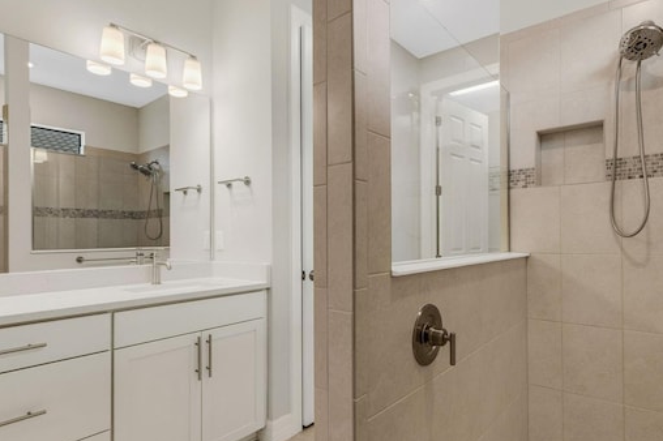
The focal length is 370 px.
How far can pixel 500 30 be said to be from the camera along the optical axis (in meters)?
1.90

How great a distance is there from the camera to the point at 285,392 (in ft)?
7.02

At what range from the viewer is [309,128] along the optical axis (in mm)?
2283

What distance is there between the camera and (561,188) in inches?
64.7

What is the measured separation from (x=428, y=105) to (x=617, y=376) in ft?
4.63

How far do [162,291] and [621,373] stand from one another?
2.09 meters

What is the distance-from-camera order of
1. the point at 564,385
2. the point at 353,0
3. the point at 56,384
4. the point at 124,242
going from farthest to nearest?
the point at 124,242
the point at 564,385
the point at 56,384
the point at 353,0

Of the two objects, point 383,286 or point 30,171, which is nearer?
point 383,286

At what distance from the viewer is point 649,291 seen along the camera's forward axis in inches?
55.8

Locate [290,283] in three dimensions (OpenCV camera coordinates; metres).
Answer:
(-0.24, 0.38, 2.20)

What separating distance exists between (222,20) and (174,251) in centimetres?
153

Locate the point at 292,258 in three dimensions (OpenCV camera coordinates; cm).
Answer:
(-22, 23, 220)

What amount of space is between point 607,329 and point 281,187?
69.4 inches

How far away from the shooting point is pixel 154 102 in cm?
229

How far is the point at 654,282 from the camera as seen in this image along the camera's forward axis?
1.41 metres

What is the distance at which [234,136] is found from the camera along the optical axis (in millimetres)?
2355

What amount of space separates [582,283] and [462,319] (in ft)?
2.78

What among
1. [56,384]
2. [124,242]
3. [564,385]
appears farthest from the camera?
[124,242]

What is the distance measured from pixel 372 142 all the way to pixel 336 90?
0.44 feet

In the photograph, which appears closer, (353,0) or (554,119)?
(353,0)

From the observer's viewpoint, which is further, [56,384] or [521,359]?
[521,359]

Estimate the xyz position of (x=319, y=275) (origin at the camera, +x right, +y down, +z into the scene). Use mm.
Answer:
(-25, 124, 808)

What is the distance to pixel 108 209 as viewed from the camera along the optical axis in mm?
2107
